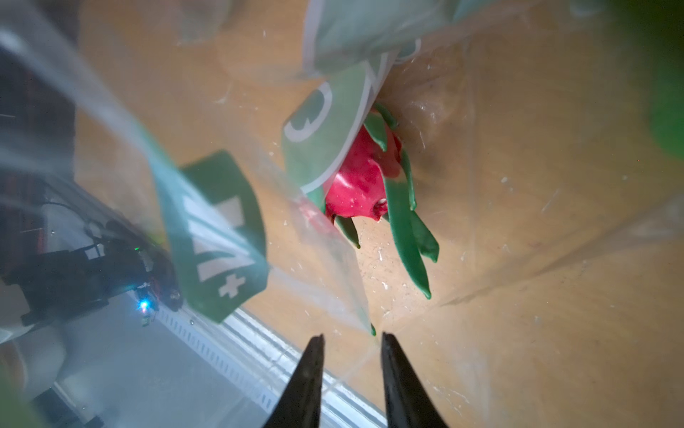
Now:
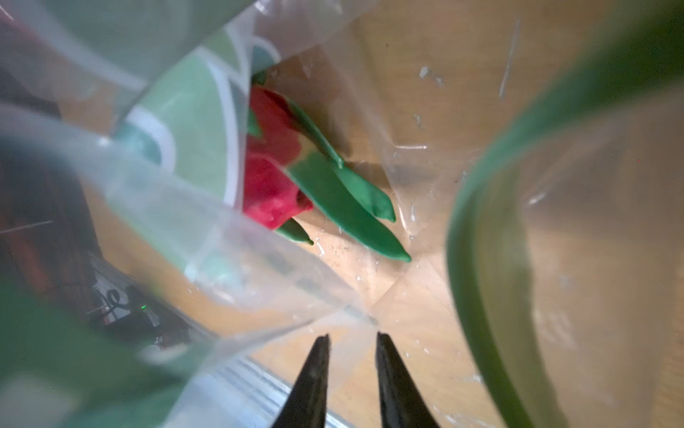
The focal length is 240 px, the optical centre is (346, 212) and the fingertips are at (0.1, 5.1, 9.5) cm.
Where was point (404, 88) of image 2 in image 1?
[488, 182]
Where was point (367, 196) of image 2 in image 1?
[421, 237]
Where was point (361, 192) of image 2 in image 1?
[418, 233]
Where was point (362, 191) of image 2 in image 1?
[419, 232]
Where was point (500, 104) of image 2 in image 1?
[541, 218]
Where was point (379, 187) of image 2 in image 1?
[435, 235]
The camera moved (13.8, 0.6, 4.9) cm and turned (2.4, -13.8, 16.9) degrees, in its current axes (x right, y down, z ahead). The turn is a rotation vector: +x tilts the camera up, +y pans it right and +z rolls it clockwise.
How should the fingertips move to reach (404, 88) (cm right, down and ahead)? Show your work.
Same point in image 1: (488, 182)
Lens distortion: small
Without the rotation = (488, 182) rotated by (-2.4, 13.8, -16.9) degrees = (561, 130)
Parallax in x = 561 - 404 = 157 px
Pixels from centre = 561 - 346 = 215 px
Depth = (focal length * move right - pixels from centre * move ahead) / parallax = (240 * 13.8 - 215 * 4.9) / 157 = (3312 - 1053.5) / 157 = 2258.5 / 157 = 14.4 cm
Right of the camera ~ 3.5 cm
Down from the camera ~ -6.9 cm
From the fingertips = (right, down, depth) - fingertips = (3.5, -6.9, 14.4) - (0.1, 5.1, 9.5) = (3.4, -12.0, 4.9) cm
Between the fingers? no
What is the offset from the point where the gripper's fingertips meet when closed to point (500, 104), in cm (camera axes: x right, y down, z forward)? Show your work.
Same point in image 1: (541, 218)
Lens distortion: small
Without the rotation = (541, 218) rotated by (-2.4, 13.8, -16.9) degrees = (653, 148)
Parallax in x = 653 - 500 = 153 px
Pixels from centre = 653 - 346 = 307 px
Depth = (focal length * move right - pixels from centre * move ahead) / parallax = (240 * 13.8 - 307 * 4.9) / 153 = (3312 - 1504.3) / 153 = 1807.7 / 153 = 11.8 cm
Right of the camera ~ 7.6 cm
Down from the camera ~ -5.0 cm
From the fingertips = (right, down, depth) - fingertips = (7.6, -5.0, 11.8) - (0.1, 5.1, 9.5) = (7.5, -10.1, 2.3) cm
Between the fingers? no
